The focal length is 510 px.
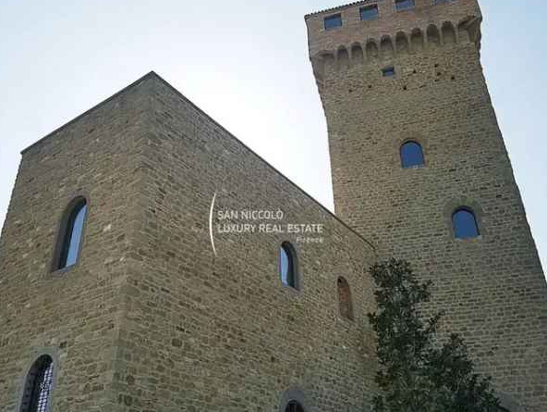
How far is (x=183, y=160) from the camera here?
9430 mm

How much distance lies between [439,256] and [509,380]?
3.66m

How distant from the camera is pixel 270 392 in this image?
910cm

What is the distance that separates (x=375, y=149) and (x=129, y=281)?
1138cm

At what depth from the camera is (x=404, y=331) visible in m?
11.8

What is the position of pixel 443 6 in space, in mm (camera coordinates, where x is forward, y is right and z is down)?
(18800, 6119, -7200)

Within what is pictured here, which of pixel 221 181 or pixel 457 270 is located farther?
pixel 457 270

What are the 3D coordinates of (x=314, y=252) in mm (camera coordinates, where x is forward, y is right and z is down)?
(12416, 997, 1126)

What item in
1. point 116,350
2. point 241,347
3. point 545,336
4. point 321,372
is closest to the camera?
point 116,350

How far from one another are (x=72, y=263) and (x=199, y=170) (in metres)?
2.82

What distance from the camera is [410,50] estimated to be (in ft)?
60.8

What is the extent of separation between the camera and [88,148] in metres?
9.83

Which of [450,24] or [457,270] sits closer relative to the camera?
[457,270]

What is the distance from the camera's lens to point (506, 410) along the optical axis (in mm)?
12176

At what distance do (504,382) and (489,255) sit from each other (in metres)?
3.39

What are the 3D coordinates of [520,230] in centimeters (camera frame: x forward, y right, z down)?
(1424, 684, 67)

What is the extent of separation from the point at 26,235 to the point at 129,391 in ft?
15.2

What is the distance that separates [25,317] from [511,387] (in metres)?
11.0

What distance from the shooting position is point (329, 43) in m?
19.3

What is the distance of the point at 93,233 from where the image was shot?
27.6 feet

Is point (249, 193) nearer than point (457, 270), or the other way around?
point (249, 193)

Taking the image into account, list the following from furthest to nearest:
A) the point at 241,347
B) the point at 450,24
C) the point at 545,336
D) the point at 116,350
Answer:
the point at 450,24 → the point at 545,336 → the point at 241,347 → the point at 116,350

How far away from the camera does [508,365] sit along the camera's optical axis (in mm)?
12655
